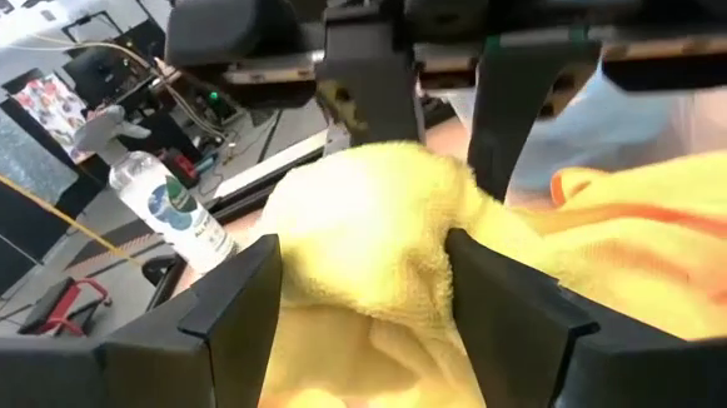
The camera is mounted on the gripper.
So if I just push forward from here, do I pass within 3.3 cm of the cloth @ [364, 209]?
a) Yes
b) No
a) Yes
